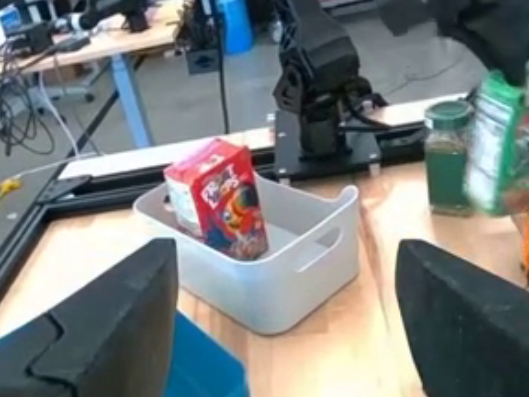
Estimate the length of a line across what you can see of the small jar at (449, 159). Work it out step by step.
Real size ≈ 11.2 cm
Edge pixels: (449, 102), (449, 214)
Size in the image = 214 − 102 = 112 px
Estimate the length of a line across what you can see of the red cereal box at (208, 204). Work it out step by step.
Real size ≈ 7.8 cm
Edge pixels: (176, 211), (258, 194)
Size in the image = √((258 − 176)² + (211 − 194)²) = 84 px
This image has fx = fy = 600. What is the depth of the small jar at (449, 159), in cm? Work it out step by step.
Depth = focal length × real size / size in the image = 600 × 11.2 / 112 = 60.0 cm
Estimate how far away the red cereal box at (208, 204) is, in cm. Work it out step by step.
Depth = focal length × real size / size in the image = 600 × 7.8 / 84 = 55.7 cm
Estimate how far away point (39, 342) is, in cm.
6.8
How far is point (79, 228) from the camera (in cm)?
73.9
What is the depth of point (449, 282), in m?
0.085
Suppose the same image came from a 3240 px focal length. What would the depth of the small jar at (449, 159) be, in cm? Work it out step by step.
Depth = focal length × real size / size in the image = 3240 × 11.2 / 112 = 324.0 cm
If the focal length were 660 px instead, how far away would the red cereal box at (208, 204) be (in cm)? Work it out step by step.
Depth = focal length × real size / size in the image = 660 × 7.8 / 84 = 61.3 cm
